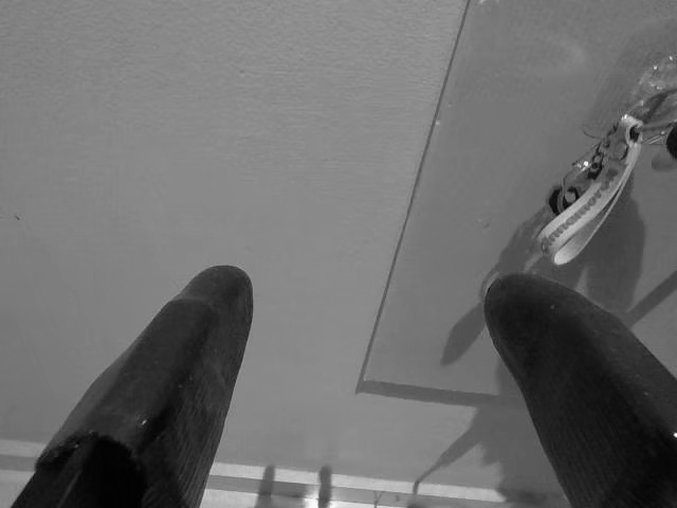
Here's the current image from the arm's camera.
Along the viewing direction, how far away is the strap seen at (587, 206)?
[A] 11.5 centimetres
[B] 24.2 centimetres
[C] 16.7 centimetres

B

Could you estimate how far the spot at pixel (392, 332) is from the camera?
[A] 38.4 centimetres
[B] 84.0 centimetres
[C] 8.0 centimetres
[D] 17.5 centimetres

A

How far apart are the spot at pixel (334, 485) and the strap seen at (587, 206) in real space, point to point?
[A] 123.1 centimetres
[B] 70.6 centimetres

B

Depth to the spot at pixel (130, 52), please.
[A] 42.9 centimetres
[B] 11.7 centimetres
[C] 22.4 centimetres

C

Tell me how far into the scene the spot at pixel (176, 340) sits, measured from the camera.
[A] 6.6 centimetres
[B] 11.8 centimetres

A

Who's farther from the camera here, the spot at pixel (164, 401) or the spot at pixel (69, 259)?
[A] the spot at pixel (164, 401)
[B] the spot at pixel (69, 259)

B

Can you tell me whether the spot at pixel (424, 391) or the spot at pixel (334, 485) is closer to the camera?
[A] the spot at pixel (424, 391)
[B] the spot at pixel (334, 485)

A

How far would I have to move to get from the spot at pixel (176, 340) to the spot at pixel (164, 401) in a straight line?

1.1 centimetres.

